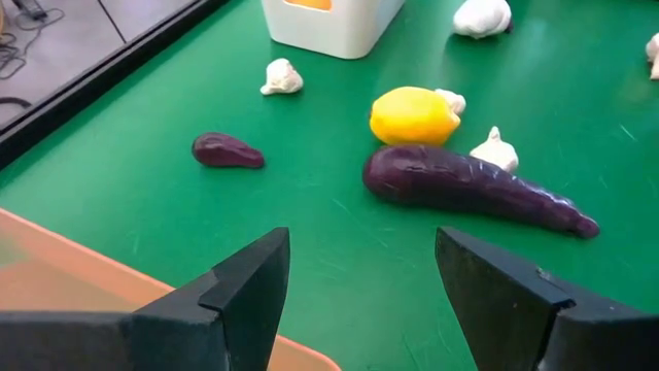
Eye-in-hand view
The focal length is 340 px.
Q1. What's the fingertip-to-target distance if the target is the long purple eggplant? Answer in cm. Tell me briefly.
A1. Distance is 14.7 cm.

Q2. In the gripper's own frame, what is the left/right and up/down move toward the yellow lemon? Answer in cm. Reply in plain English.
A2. 5.4 cm to the right and 2.0 cm up to line up with the yellow lemon.

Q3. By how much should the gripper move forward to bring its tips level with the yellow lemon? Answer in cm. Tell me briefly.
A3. I'd say 16.9 cm.

